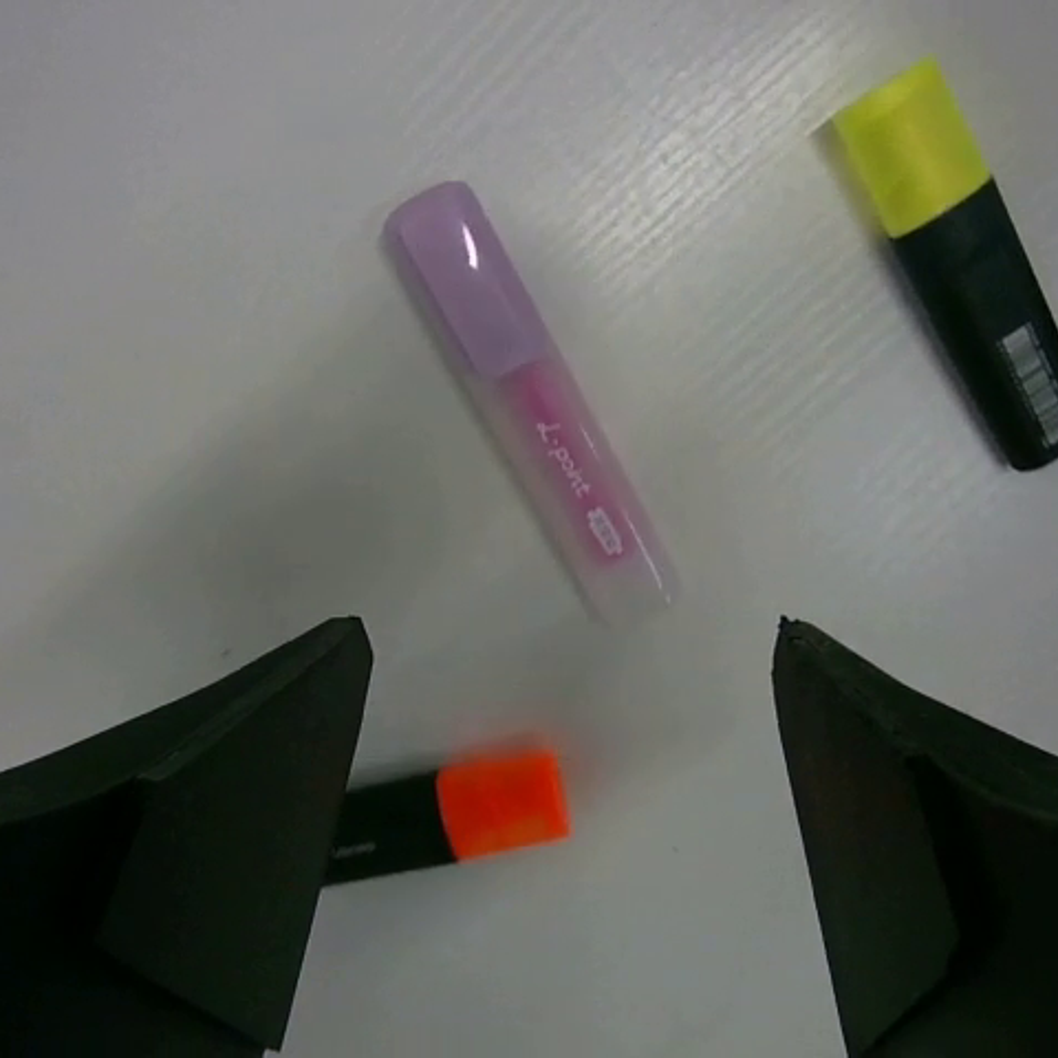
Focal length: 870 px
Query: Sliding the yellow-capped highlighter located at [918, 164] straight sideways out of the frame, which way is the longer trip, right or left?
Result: Left.
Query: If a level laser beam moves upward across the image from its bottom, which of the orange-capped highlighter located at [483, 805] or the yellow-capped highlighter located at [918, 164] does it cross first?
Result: The orange-capped highlighter.
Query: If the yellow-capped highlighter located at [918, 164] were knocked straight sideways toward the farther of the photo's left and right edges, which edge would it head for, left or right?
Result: Left.
